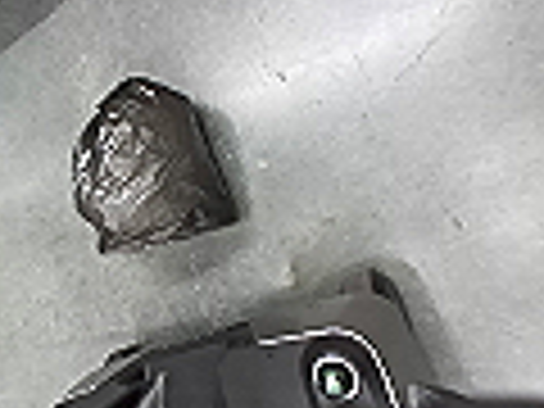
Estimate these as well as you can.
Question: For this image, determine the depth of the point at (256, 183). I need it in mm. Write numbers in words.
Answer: Eight hundred forty-nine millimetres

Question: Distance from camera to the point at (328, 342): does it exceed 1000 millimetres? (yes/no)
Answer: No

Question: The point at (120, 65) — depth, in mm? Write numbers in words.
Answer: Nine hundred seventy-three millimetres

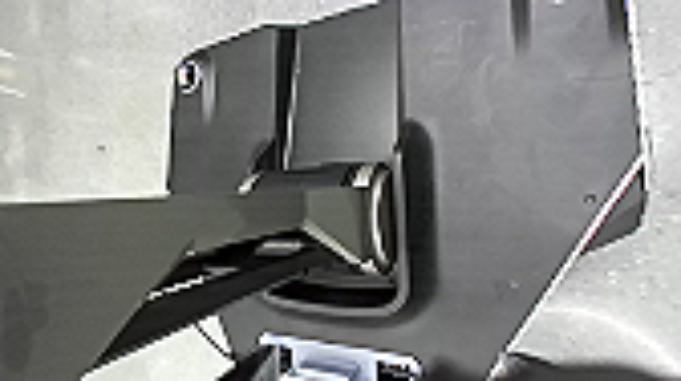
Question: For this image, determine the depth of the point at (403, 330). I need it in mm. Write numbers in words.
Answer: Four hundred six millimetres

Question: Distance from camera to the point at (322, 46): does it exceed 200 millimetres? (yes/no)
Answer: Yes

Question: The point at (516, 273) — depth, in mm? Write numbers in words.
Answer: Three hundred sixty-five millimetres

